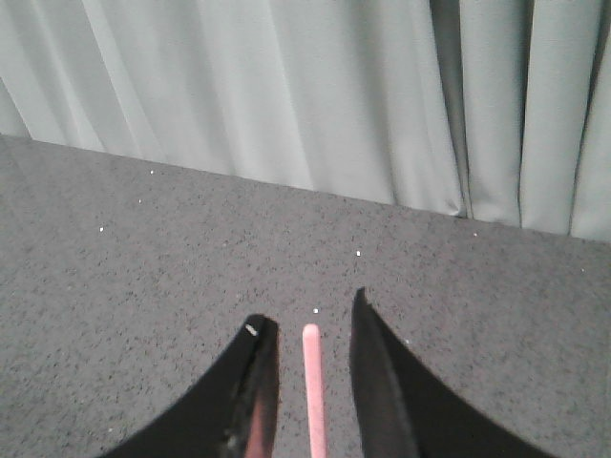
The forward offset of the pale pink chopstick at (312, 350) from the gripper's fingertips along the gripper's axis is 7.0 cm.
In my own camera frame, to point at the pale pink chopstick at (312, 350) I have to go down.
